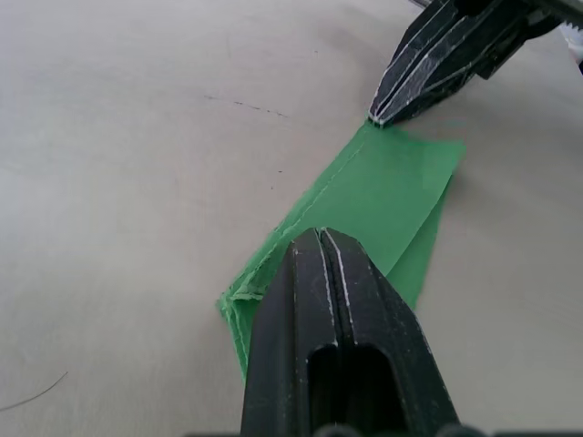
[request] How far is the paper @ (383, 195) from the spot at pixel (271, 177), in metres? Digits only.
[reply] 0.038
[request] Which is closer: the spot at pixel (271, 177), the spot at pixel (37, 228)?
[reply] spot at pixel (37, 228)
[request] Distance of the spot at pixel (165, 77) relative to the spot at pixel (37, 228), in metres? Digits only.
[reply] 0.075
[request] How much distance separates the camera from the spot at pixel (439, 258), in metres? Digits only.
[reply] 0.117
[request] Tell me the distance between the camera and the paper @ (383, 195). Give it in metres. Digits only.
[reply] 0.122
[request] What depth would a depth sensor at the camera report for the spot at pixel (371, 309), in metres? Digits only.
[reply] 0.063
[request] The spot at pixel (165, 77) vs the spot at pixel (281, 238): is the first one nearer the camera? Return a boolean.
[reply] False
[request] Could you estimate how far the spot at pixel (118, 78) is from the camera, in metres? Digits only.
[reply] 0.131
